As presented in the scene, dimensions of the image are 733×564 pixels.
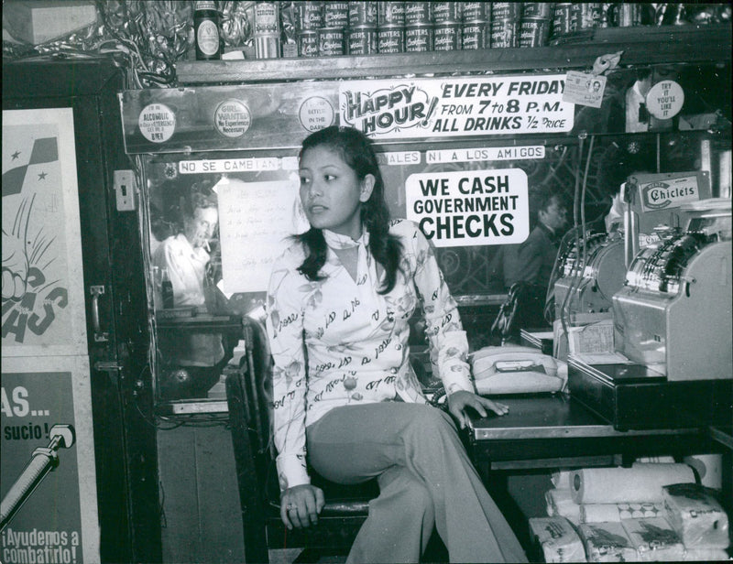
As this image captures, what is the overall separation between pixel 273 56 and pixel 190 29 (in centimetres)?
45

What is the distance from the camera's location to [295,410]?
221 cm

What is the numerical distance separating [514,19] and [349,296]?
148 centimetres

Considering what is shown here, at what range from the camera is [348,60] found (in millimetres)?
2791

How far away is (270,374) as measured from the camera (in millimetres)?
2580

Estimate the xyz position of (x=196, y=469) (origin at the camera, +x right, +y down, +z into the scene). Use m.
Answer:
(-0.81, 0.89, 3.05)

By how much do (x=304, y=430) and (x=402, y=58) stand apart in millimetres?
1636

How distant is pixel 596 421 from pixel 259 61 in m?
2.00

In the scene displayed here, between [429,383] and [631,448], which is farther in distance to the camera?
[429,383]

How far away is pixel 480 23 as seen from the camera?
2828 millimetres

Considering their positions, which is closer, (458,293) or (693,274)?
(693,274)

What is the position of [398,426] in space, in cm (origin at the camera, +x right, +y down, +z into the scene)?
(10, 46, 204)

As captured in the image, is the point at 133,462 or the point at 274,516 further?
the point at 133,462

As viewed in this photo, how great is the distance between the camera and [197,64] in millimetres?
2812

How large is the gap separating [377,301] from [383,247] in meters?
0.21

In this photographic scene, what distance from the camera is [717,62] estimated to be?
283 cm

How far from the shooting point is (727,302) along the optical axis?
2084mm

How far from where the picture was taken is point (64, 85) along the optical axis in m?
2.83

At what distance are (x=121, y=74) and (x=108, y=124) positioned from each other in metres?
0.23

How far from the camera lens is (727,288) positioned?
2.08 meters

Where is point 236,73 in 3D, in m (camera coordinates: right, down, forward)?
(-0.57, -0.91, 2.82)
